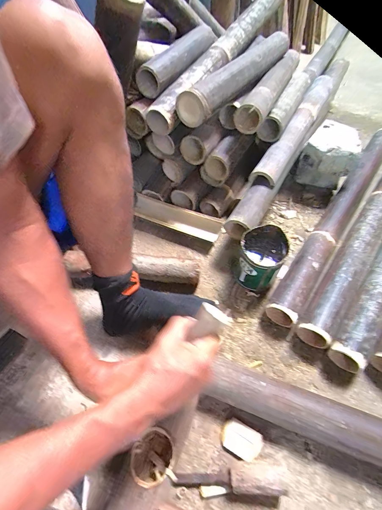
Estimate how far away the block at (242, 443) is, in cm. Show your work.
Edge pixels: (221, 430), (260, 453)
True size ≈ 7.4 cm
Apparent size = sqrt((260 - 221)^2 + (453 - 430)^2) = 45 px
Focal length ≈ 260 px
Depth = focal length * true size / apparent size = 260 * 7.4 / 45 = 42.8 cm
